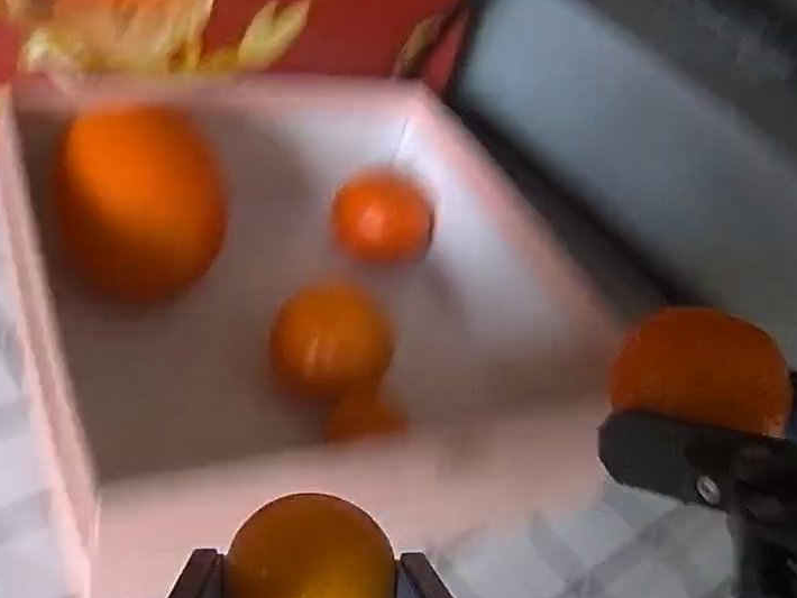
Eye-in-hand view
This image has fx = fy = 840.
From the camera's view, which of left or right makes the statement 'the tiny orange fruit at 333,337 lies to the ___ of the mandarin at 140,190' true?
Right.
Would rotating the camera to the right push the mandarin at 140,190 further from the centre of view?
Yes.
